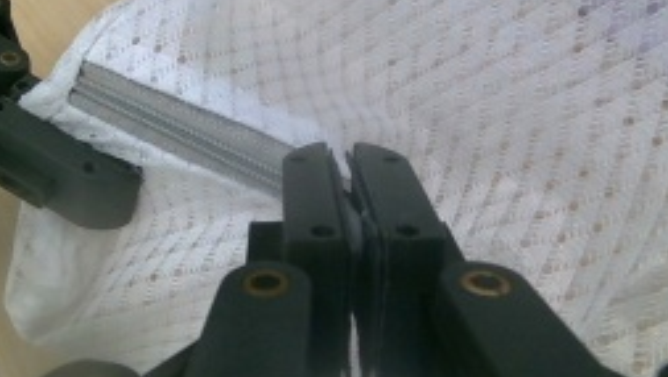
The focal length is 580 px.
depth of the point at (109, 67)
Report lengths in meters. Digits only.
0.137

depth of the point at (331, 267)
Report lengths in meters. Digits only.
0.079

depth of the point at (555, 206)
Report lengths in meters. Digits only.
0.150

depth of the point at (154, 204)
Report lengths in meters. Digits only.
0.151

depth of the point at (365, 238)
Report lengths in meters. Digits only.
0.086

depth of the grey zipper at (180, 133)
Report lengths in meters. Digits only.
0.140

